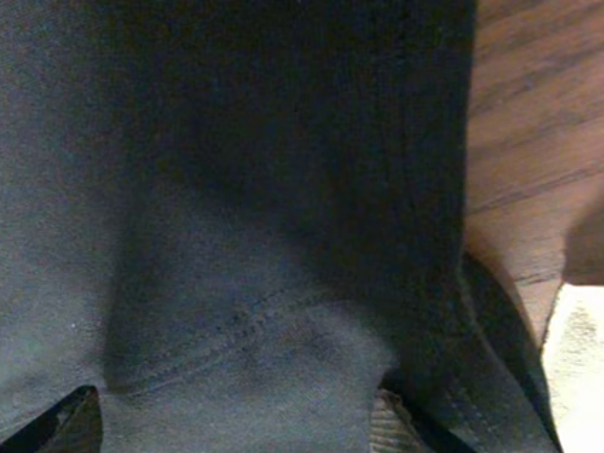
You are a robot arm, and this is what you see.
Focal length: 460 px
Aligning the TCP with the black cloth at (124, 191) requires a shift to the left.
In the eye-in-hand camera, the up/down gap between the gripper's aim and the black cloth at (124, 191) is 46 millimetres up.
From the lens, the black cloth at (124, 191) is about 86 millimetres away.
